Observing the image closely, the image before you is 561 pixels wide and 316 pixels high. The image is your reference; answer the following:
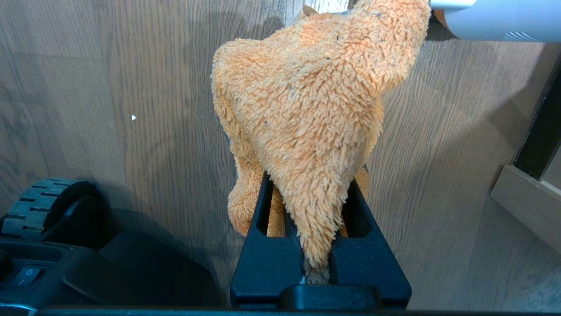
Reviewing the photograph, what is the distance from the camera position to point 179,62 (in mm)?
392

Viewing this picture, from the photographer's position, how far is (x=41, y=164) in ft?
1.517

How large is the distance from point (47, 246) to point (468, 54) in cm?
58.7

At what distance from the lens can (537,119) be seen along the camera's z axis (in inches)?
16.10

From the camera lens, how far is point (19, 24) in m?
0.378

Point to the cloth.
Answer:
(307, 101)

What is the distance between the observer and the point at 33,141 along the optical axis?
446 mm

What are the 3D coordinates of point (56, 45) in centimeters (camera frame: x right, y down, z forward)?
(-30.5, -15.3, 38.7)

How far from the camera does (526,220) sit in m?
0.393

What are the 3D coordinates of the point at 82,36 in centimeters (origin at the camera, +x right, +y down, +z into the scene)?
(-26.6, -16.3, 38.2)

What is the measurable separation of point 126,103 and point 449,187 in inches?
21.22

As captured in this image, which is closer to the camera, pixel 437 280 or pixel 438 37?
pixel 438 37

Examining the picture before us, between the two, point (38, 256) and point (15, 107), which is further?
point (15, 107)

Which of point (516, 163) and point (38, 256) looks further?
point (516, 163)

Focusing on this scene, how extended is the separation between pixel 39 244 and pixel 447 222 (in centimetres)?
60.9

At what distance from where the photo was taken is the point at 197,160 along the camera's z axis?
45.1cm

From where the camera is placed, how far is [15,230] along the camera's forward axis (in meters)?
0.353

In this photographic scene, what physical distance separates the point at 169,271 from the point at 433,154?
46.2 centimetres
